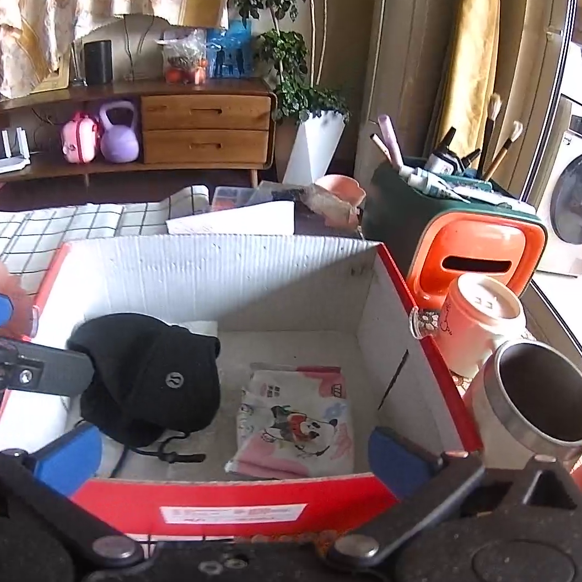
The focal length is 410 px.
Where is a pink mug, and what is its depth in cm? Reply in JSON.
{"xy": [483, 310], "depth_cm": 31.3}
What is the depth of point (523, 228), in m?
0.34
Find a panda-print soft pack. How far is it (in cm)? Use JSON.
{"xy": [296, 420], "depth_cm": 27.9}
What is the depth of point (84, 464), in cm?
11.5
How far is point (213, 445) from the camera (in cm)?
29.2
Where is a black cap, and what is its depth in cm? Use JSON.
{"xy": [152, 376], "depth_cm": 29.8}
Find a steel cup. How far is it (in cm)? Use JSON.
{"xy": [544, 398], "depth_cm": 21.1}
